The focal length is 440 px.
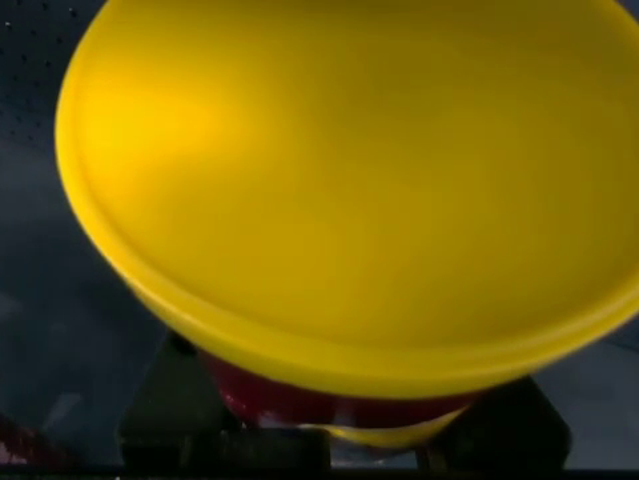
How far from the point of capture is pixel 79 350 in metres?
0.297

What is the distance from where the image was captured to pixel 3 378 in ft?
0.917

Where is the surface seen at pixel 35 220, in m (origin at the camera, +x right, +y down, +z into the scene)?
(-0.254, -0.017, 0.369)

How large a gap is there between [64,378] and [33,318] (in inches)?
2.33

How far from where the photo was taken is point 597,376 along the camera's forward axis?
1.073 feet

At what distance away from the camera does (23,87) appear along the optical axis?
1.213ft

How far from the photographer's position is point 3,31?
1.090ft

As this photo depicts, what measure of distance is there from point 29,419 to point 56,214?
0.606 ft

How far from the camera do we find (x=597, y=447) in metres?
0.293

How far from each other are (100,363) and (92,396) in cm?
2.4

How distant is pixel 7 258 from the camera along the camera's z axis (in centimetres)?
34.1

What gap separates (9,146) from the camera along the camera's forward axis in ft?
1.402

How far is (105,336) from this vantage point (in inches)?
12.03

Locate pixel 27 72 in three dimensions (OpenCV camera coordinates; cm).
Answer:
(-25.3, -14.5, 35.6)

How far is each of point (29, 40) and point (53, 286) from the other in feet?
0.646

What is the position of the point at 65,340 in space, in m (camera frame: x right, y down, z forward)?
(-0.183, 0.073, 0.301)

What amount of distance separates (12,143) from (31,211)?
0.111m

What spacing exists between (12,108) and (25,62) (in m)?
0.070
